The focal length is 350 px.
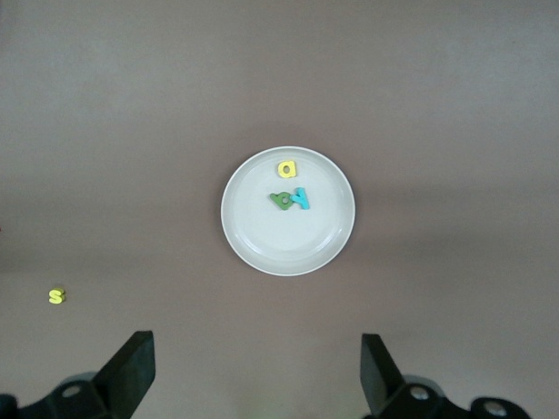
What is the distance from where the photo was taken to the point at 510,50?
49.2cm

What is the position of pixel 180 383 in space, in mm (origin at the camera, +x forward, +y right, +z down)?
(622, -177, 309)

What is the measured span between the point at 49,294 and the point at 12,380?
191mm

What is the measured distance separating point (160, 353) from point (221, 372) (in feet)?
0.364

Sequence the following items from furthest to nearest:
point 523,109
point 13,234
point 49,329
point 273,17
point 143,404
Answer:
point 143,404 > point 49,329 > point 13,234 > point 523,109 > point 273,17

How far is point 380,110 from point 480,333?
0.423 m

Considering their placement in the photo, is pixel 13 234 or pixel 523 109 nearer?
pixel 523 109

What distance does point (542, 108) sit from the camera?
1.677ft

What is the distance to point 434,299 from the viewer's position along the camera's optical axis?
1.919 feet

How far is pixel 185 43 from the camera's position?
1.593 ft

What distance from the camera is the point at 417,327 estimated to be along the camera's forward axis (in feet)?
1.962

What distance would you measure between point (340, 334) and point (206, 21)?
528 millimetres

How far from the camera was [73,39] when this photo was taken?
0.483 metres

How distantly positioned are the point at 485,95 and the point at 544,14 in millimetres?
126

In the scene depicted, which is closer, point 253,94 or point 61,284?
point 253,94

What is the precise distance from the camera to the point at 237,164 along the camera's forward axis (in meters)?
0.528

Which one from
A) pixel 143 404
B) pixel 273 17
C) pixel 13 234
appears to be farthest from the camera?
pixel 143 404

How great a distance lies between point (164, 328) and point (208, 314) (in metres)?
0.081

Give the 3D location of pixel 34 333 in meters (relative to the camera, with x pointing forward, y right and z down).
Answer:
(0.593, -0.415, 0.209)

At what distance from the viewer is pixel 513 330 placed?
60.1 centimetres

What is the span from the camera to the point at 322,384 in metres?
0.625

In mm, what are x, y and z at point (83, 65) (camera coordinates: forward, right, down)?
(491, -274, -200)
